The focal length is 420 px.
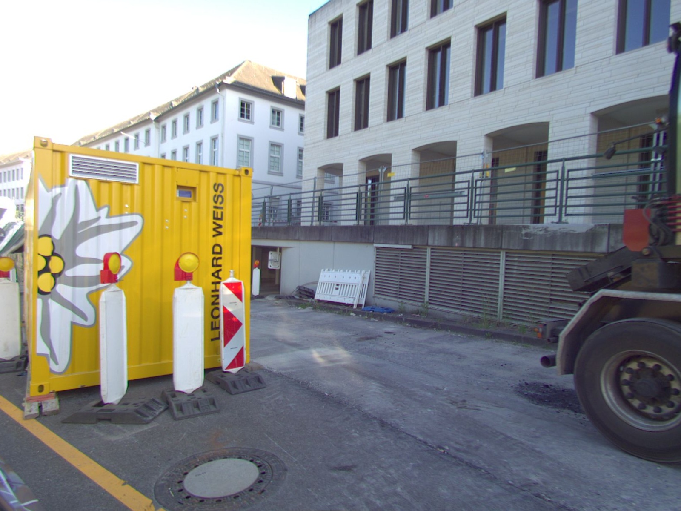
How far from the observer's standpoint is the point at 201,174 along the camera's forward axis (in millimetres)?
5277

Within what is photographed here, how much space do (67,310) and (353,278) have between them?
876cm

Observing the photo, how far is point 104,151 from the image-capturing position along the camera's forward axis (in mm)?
4627

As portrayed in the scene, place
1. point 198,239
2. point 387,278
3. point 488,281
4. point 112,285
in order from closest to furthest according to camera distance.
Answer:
point 112,285 → point 198,239 → point 488,281 → point 387,278

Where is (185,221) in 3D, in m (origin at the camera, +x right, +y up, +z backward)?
(-1.90, 0.41, -5.18)

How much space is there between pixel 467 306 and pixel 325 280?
5.15 meters

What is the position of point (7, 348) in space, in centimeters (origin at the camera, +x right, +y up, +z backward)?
(-543, -148, -681)

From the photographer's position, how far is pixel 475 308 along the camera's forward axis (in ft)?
31.1

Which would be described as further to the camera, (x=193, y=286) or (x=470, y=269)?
(x=470, y=269)

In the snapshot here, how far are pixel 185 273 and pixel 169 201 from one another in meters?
0.86

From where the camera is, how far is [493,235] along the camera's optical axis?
898 centimetres

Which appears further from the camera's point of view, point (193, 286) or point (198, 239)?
point (198, 239)

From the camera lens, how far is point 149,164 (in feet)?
16.1

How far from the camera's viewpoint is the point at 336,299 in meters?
12.9

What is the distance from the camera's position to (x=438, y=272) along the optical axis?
33.7 ft

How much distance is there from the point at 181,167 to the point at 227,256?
1.19 m

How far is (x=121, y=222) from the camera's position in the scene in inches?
184

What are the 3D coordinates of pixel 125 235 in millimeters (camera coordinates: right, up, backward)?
(-2426, 223, -4741)

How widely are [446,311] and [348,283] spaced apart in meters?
3.44

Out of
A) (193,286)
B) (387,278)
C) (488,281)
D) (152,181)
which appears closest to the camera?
(193,286)

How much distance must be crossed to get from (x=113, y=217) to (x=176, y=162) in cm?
95

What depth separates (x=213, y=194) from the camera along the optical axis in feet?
17.4
